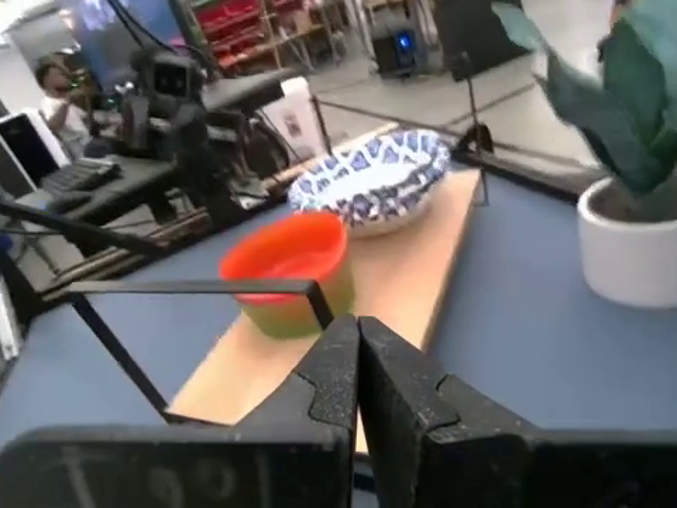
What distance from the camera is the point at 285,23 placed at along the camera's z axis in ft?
19.375

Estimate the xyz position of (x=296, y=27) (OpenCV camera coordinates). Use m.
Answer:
(-0.551, -2.946, 5.989)

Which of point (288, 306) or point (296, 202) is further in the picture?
point (296, 202)

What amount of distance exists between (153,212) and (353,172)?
736mm

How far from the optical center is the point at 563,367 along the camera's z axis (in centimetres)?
37.0

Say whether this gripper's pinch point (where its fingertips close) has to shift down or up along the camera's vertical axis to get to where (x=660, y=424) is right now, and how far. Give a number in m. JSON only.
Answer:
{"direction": "down", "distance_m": 0.091}

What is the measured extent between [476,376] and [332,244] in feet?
0.579

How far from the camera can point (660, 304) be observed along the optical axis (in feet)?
1.262

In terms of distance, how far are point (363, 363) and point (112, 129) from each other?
0.584 meters

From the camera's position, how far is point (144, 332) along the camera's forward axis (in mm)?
592

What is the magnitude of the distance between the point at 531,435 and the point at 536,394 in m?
0.359

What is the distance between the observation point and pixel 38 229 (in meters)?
0.779

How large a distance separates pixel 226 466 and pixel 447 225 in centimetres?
51.1

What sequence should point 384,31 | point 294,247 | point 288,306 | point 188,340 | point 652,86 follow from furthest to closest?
point 384,31 > point 188,340 > point 294,247 > point 288,306 > point 652,86

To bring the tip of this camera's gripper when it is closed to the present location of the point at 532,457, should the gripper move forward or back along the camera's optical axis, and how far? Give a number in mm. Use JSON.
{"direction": "back", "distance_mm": 74}

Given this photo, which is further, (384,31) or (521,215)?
(384,31)

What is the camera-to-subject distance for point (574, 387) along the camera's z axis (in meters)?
0.352

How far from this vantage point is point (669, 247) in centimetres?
35.7

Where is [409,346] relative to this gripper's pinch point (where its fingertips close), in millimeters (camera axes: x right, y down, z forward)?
(9, -3, -23)

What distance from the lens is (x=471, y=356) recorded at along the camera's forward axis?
40.5 cm

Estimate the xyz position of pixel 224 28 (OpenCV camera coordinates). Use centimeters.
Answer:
(-143.3, -282.3, 571.9)

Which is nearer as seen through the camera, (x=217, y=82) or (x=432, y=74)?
(x=217, y=82)

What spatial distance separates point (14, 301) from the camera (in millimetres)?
736

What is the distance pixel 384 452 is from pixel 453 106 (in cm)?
511.1

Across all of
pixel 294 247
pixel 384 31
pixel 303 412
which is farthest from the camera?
pixel 384 31

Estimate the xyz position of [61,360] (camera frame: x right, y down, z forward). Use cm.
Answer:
(-37.3, 14.3, 59.2)

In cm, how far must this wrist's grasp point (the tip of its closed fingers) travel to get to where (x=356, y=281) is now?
37.3
